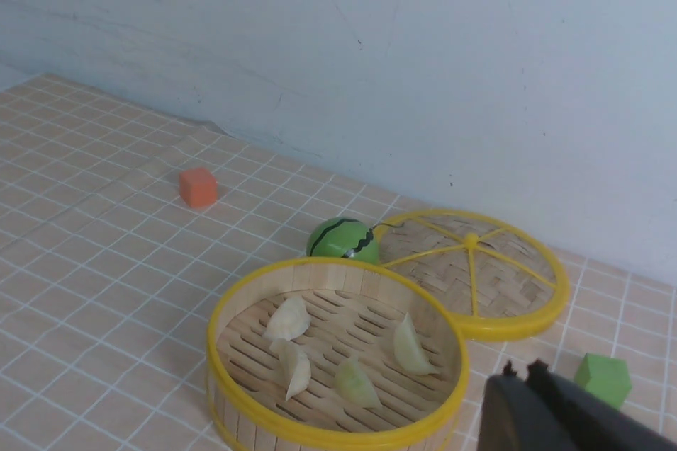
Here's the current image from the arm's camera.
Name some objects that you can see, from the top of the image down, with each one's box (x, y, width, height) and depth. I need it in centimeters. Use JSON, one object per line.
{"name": "orange block", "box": [179, 167, 39, 41], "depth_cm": 80.9}
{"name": "yellow bamboo steamer lid", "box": [374, 210, 196, 131], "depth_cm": 67.6}
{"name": "green ball", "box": [306, 217, 73, 48], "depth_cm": 65.8}
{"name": "white dumpling", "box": [262, 296, 49, 57], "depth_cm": 58.9}
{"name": "white dumpling", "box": [393, 313, 47, 62], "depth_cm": 57.0}
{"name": "white dumpling", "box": [274, 340, 37, 61], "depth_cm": 54.4}
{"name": "green block", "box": [574, 353, 58, 56], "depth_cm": 56.8}

